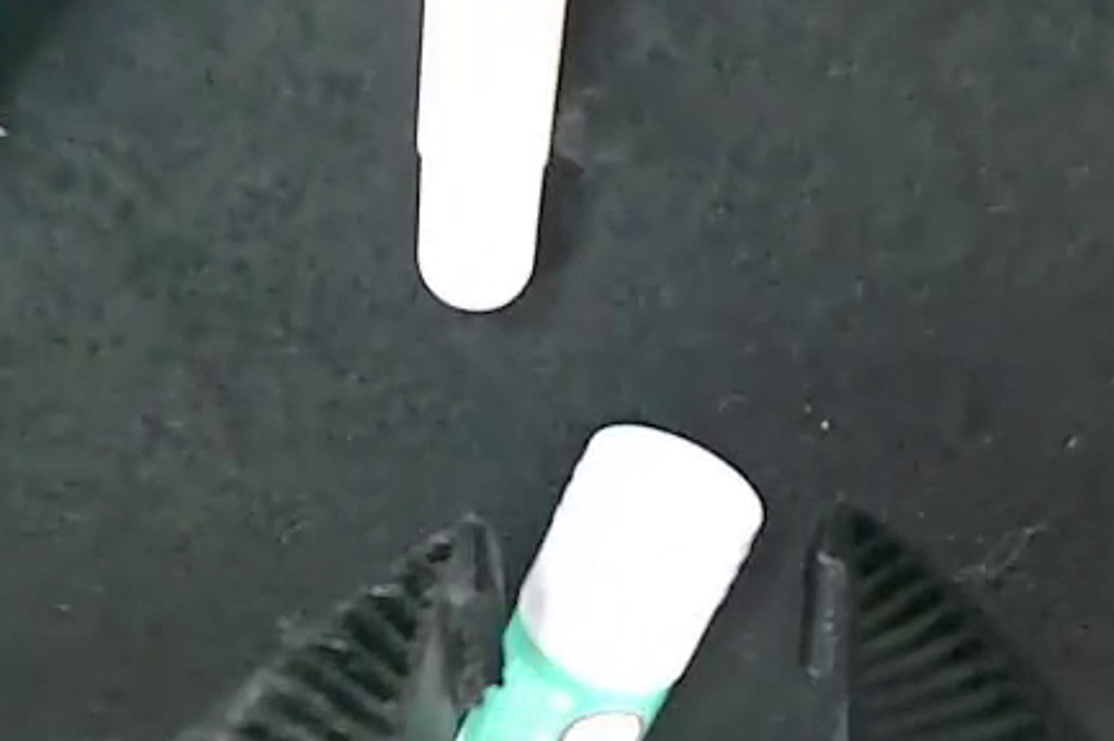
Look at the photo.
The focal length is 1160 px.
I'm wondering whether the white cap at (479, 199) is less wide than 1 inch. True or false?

true

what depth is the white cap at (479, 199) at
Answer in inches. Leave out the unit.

4.4

